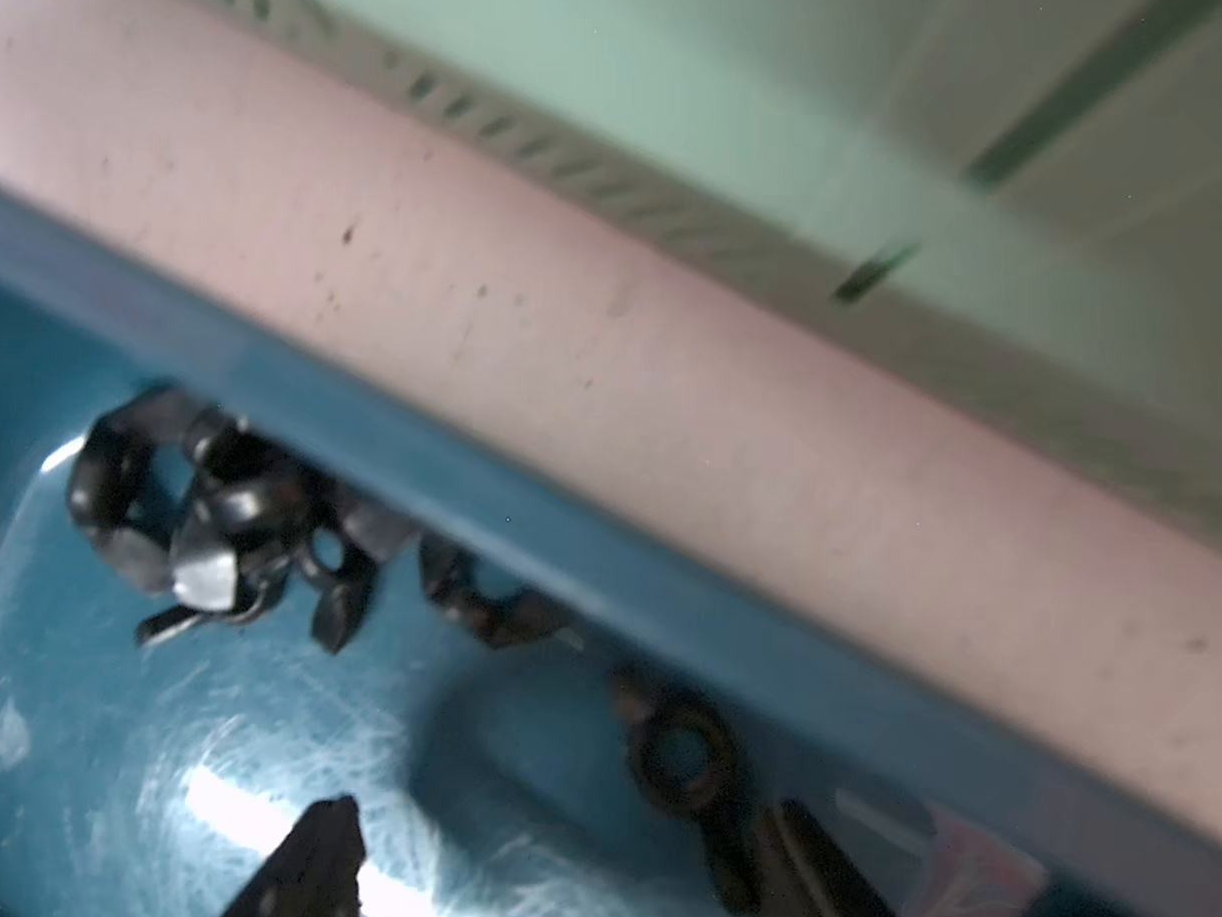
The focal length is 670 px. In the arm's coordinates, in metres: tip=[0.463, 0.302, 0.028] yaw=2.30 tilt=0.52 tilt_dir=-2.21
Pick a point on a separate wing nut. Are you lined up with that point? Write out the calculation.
Separate wing nut: pixel (682, 765)
Going straight down, the gripper lands at: (582, 805)
Error right in the picture ≈ 0.016 m
Error up in the picture ≈ 0.007 m
Picture right, in the arm's axes = (cos(yaw), sin(yaw)) = (cos(2.30), sin(2.30)) = (-0.666, 0.746)
Picture up, in the arm's axes = (-sin(yaw), cos(yaw)) = (-0.746, -0.666)
Move = error right · picture right + error up · picture up = 0.016 · (-0.666, 0.746) + 0.007 · (-0.746, -0.666) = (-0.016, 0.007) m
Target = tip + move = (0.463, 0.302) + (-0.016, 0.007) = (0.447, 0.309) m
Length of the move = √((-0.016)² + 0.007²) = 0.017 m
Lined up (within 0.02 m)? 0.017 < 0.02, so yes
